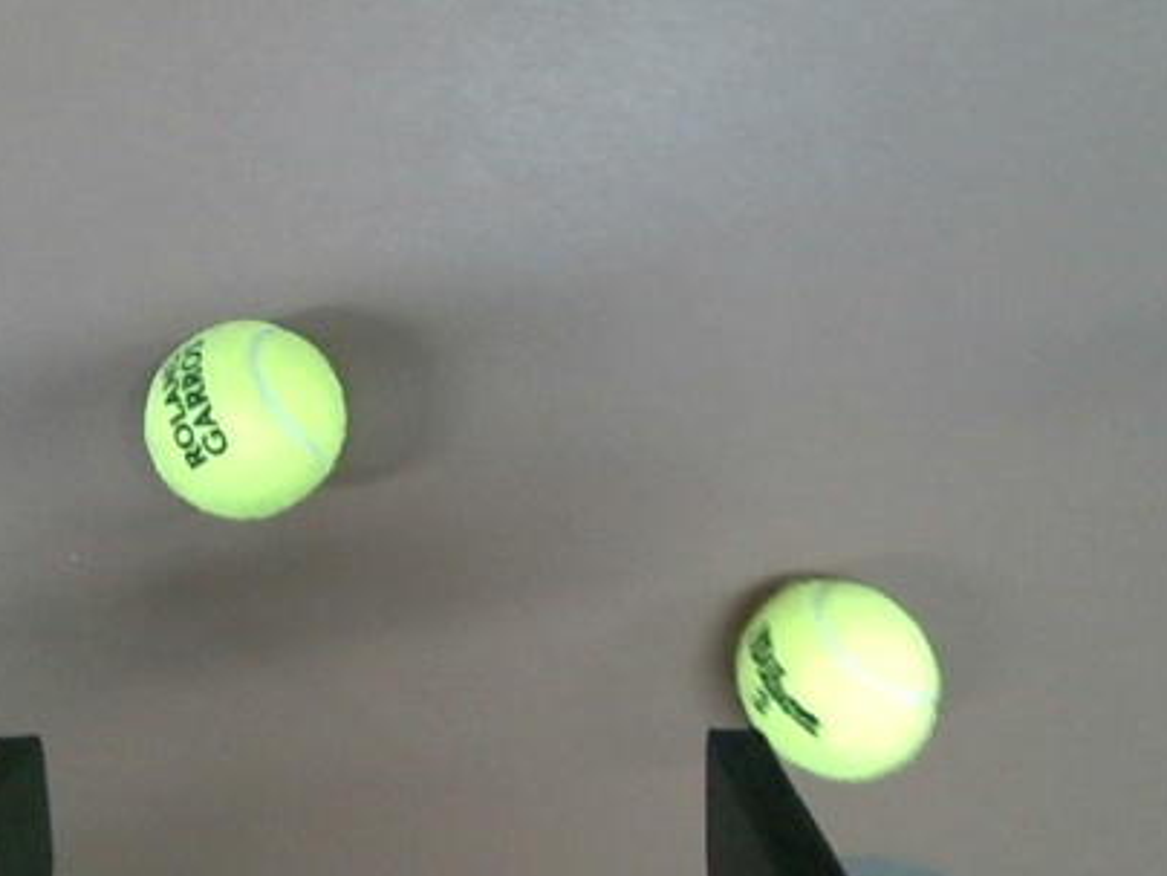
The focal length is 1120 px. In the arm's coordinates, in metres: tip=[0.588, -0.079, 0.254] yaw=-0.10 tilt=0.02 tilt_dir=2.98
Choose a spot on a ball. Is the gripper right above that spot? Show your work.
Ball: pixel (244, 414)
Going straight down, the gripper lands at: (431, 428)
Offset right in the image: about -0.058 m
Offset up in the image: about 0.017 m
Image right, in the arm's axes = (cos(yaw), sin(yaw)) = (cos(-0.10), sin(-0.10)) = (0.995, -0.100)
Image up, in the arm's axes = (-sin(yaw), cos(yaw)) = (0.100, 0.995)
Move = offset right * image right + offset up * image up = -0.058 * (0.995, -0.100) + 0.017 * (0.100, 0.995) = (-0.056, 0.023) m
Goal = tip + move = (0.588, -0.079) + (-0.056, 0.023) = (0.532, -0.056) m
Distance to move = sqrt((-0.056)^2 + 0.023^2) = 0.061 m
Lined up (within 0.02 m)? 0.061 >= 0.02, so no
